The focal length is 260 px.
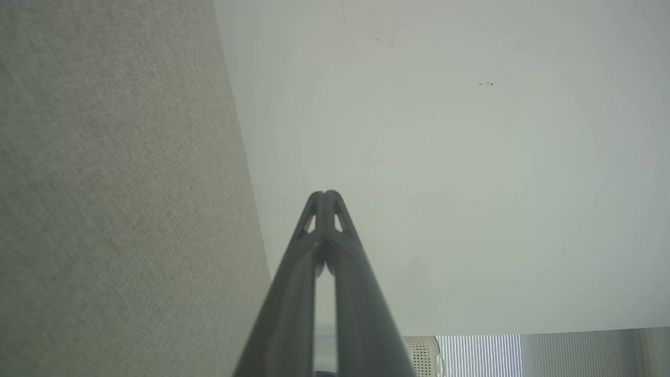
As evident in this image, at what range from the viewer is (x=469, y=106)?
59.7 cm

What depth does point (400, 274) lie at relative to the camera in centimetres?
92.6

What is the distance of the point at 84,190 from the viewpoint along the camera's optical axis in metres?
0.14

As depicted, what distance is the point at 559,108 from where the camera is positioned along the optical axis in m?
0.59

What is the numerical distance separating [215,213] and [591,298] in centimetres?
127.0

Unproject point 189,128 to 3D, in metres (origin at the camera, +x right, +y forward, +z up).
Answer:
(-0.134, 0.236, 0.048)

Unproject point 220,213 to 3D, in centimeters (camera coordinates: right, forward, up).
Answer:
(-13.1, 29.6, -3.9)

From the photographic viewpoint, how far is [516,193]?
727 millimetres

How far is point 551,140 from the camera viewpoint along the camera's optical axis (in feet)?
2.09

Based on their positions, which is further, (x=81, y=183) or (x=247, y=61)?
(x=247, y=61)

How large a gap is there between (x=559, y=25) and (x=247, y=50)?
0.66 m

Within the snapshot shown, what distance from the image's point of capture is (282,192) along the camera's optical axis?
742 mm

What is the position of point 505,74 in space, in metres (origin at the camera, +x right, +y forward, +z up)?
(0.387, 0.555, 0.237)

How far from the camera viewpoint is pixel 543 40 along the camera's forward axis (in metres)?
0.51

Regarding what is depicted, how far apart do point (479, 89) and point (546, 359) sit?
113.8 cm

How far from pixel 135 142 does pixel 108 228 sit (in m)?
0.06

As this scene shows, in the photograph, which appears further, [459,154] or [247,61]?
[459,154]

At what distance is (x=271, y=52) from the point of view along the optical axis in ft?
1.77

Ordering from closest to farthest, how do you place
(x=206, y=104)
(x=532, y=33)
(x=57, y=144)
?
(x=57, y=144)
(x=206, y=104)
(x=532, y=33)

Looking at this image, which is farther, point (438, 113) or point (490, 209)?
point (490, 209)

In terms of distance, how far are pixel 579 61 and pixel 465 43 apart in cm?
27.1

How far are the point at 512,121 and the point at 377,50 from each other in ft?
1.24

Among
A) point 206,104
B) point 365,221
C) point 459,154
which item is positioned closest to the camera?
point 206,104
